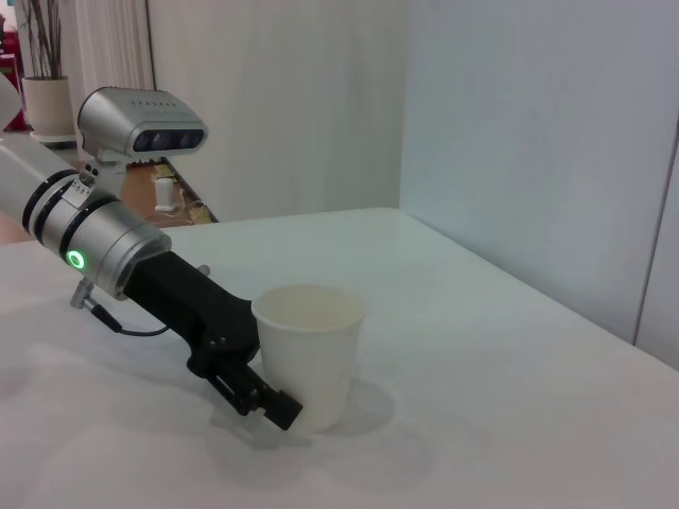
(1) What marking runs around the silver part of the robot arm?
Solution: Black bands
(2) How much depth separates the cup at (309, 353) from the spot at pixel (626, 25)? Report lengths in cm. Digits only.
Solution: 14.1
(3) Is the spot at pixel (508, 480) at less than 70 cm from the camera?
Solution: yep
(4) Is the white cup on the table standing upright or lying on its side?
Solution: The white cup is standing upright.
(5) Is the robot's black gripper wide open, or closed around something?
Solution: Closed around a cup
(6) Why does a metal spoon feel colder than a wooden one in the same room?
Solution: Metal conducts heat away from your hand faster than wood does.
